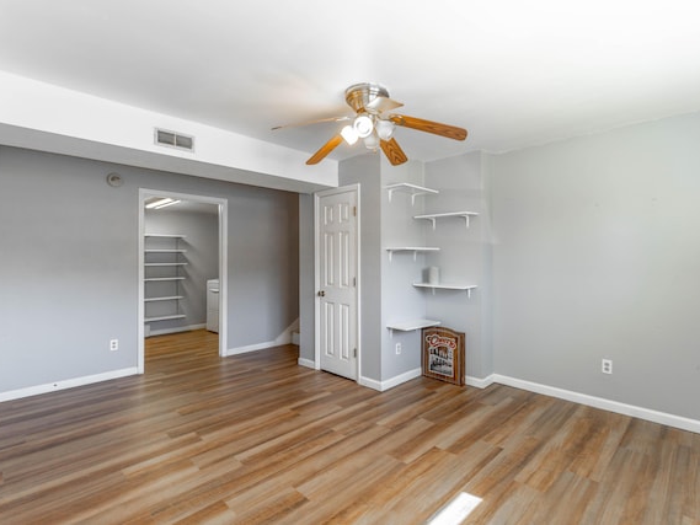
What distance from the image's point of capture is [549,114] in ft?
9.37

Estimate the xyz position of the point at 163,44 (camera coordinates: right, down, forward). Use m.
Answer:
(-0.95, -1.11, 1.97)

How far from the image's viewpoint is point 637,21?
1.74m

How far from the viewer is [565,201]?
3.40m

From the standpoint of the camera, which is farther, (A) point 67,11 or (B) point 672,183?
(B) point 672,183

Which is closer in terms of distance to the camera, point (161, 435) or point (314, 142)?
point (161, 435)

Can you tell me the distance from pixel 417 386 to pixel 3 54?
12.7ft

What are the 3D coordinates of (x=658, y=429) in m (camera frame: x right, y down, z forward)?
(2.31, 1.25, 2.82)

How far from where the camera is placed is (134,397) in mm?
3604

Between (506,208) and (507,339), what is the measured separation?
1.32 m

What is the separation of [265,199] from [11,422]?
3666 mm

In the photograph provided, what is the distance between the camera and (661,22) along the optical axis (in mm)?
1749

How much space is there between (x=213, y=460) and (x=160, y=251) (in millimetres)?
5240

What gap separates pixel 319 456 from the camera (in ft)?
8.28

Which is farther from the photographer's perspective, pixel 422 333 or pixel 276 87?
pixel 422 333

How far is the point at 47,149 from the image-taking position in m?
2.72

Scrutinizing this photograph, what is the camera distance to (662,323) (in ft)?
9.59

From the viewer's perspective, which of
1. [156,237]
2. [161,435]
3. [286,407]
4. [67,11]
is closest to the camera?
[67,11]

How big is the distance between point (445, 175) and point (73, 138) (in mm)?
3212

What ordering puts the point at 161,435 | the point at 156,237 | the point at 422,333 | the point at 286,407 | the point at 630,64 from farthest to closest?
the point at 156,237
the point at 422,333
the point at 286,407
the point at 161,435
the point at 630,64

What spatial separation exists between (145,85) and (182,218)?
509cm

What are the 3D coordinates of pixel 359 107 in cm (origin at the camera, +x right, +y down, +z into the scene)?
(6, -98, 243)

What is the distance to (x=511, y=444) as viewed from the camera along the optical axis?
2.64m
